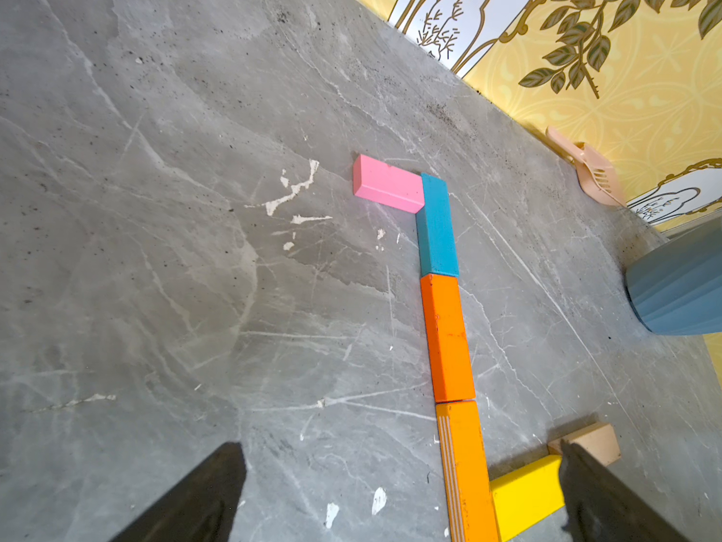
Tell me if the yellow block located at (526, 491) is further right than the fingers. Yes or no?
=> yes
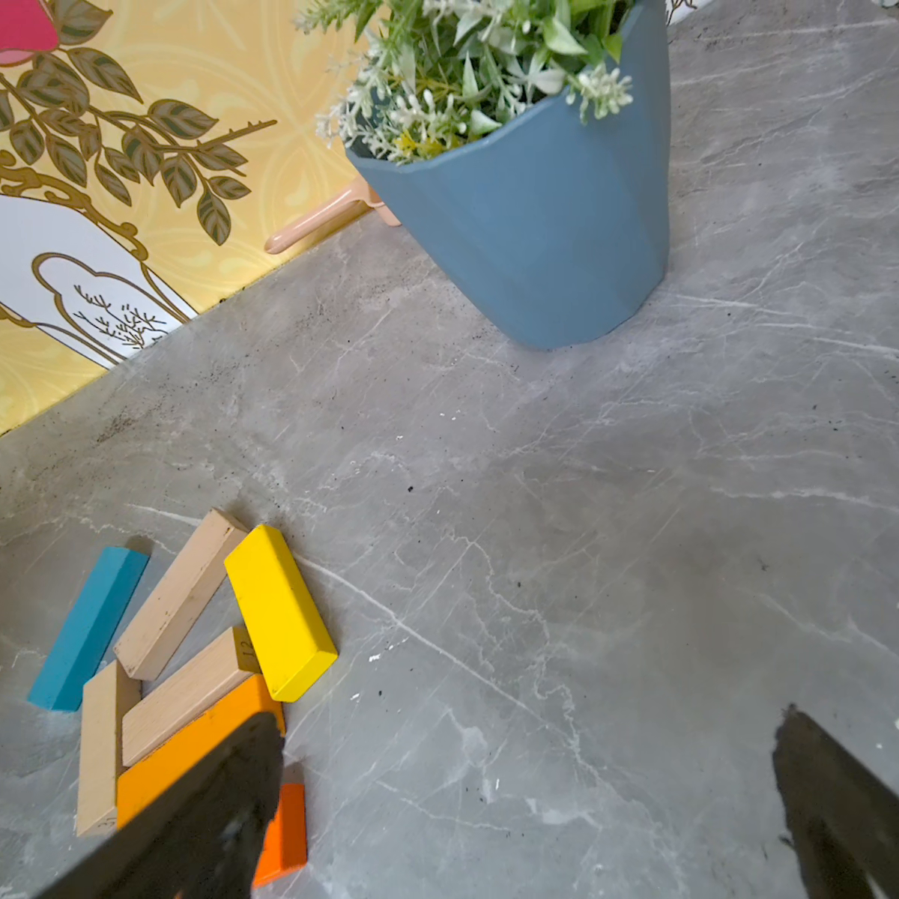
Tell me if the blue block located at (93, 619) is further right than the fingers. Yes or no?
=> no
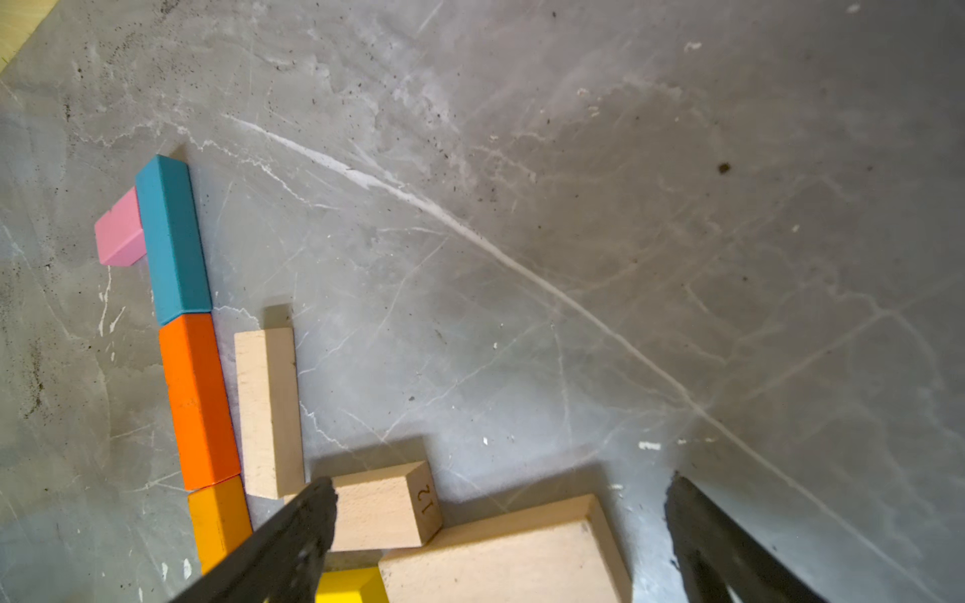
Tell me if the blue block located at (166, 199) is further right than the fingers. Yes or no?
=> no
